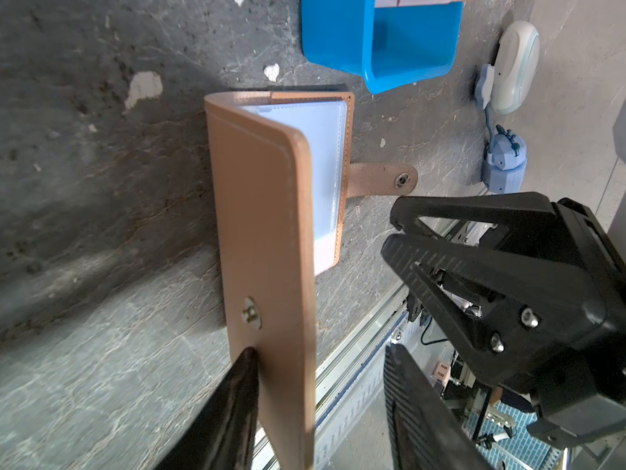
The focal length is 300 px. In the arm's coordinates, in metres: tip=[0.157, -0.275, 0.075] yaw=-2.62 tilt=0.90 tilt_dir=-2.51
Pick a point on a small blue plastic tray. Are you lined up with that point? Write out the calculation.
Small blue plastic tray: at (357, 50)
Where the gripper would land, going straight down: (214, 285)
Error right in the picture ≈ 0.044 m
Error up in the picture ≈ 0.087 m
Picture right, in the arm's axes = (cos(yaw), sin(yaw)) = (cos(-2.62), sin(-2.62)) = (-0.867, -0.498)
Picture up, in the arm's axes = (-sin(yaw), cos(yaw)) = (0.498, -0.867)
Move = error right × picture right + error up × picture up = 0.044 × (-0.867, -0.498) + 0.087 × (0.498, -0.867) = (0.005, -0.097) m
New position = tip + move = (0.157, -0.275) + (0.005, -0.097) = (0.162, -0.372) m
Length of the move = √(0.005² + (-0.097)²) = 0.097 m
Lined up (within 0.02 m)? 0.097 ≥ 0.02, so no
